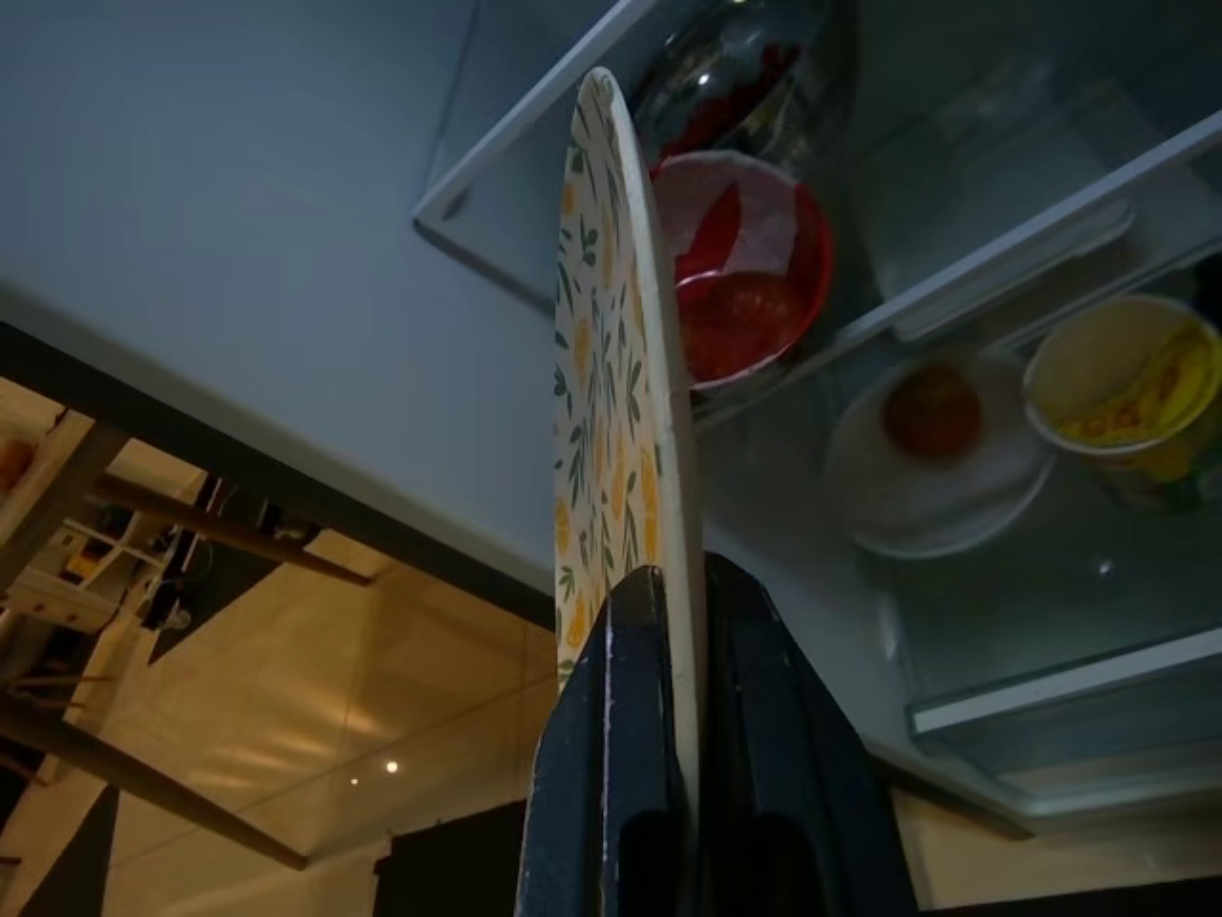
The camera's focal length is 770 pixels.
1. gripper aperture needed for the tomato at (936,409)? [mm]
62 mm
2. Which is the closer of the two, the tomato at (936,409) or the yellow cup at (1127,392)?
the yellow cup
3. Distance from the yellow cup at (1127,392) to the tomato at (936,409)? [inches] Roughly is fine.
5 in
